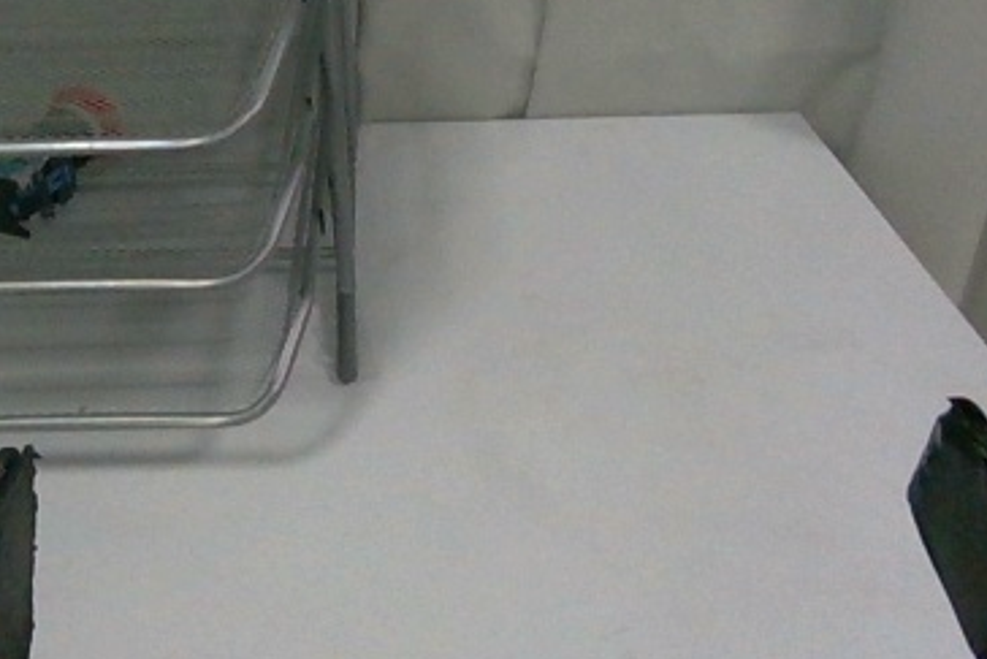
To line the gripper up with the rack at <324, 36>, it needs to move 19 millimeters to the left.
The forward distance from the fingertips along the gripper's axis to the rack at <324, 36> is 382 millimeters.
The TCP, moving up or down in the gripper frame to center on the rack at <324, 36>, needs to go 105 millimeters down.
